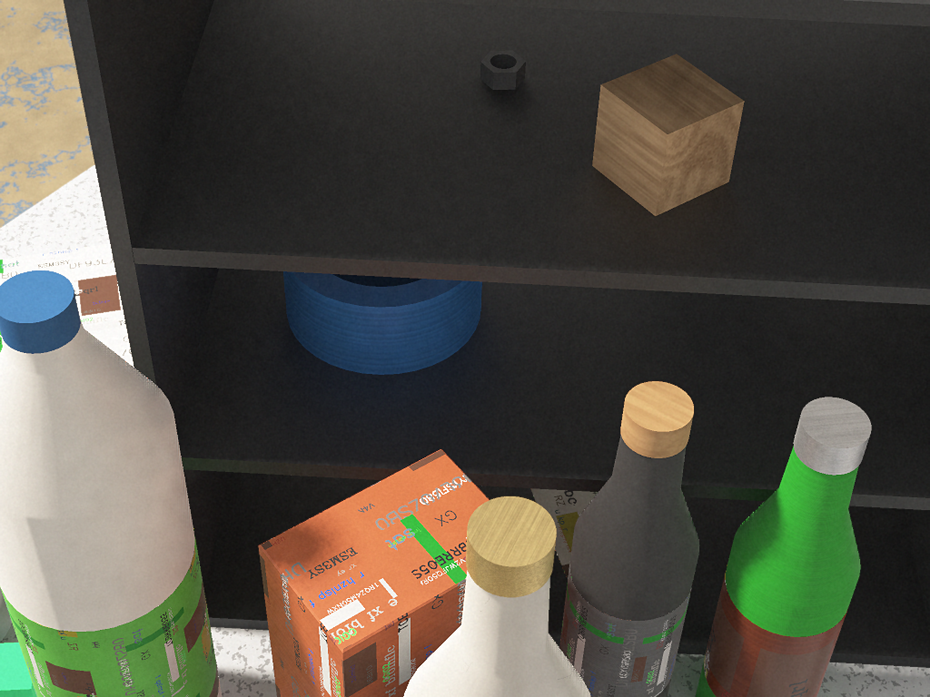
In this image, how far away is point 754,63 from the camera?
0.73 metres

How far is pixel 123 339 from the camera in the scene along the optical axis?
2.877 feet

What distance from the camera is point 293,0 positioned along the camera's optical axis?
76.6 centimetres

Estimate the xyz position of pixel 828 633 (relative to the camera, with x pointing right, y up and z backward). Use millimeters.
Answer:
(172, -135, -688)

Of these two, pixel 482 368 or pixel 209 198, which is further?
pixel 482 368

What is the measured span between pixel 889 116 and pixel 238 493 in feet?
1.41

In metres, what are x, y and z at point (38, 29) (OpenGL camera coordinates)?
(-0.721, 0.540, -2.454)

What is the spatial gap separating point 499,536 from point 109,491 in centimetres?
17.8

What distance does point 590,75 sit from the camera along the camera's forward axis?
722 mm

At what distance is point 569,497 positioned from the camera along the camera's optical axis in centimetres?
87.5

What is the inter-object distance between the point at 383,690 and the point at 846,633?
1.005ft

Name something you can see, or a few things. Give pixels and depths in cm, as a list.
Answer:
- block (666,133): 61.3 cm

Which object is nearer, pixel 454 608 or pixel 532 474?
pixel 454 608

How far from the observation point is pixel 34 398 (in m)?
0.56

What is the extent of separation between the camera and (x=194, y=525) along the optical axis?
30.93 inches

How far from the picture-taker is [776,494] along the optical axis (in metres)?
0.66

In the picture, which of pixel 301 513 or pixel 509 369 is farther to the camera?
pixel 301 513

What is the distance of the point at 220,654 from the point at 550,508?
21.1cm
